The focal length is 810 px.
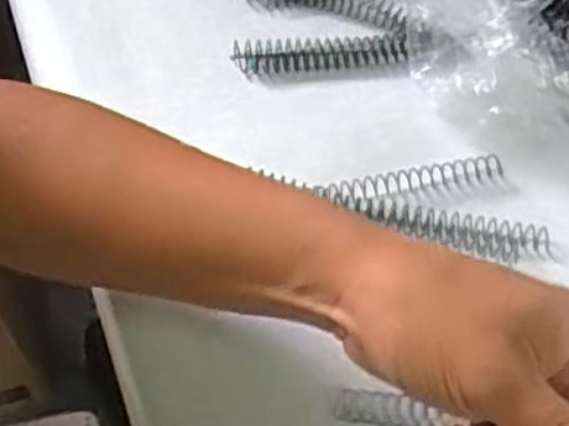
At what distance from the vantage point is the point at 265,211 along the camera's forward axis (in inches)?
12.03

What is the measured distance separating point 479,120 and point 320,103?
0.098 meters

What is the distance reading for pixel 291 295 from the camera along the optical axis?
30.6 centimetres

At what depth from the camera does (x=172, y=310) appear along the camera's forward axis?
0.400 metres

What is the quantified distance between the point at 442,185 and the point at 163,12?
0.228 metres

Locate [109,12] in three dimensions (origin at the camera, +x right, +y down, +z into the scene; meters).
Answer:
(-0.119, -0.136, 0.542)

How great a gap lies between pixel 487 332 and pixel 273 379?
14.2cm

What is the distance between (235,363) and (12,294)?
55.9 cm

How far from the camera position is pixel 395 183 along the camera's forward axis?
0.441 metres

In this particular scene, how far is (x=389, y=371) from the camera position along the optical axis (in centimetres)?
28.1

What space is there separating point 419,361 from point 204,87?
285mm

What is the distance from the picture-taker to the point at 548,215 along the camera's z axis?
0.427 meters

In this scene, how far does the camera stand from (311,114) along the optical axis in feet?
1.606

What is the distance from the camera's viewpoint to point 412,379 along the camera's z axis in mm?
274

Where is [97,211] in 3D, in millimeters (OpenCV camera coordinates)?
(-72, -1, 317)

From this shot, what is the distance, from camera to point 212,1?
0.544 meters

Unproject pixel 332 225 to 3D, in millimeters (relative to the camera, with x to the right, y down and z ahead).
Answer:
(18, 4, 299)
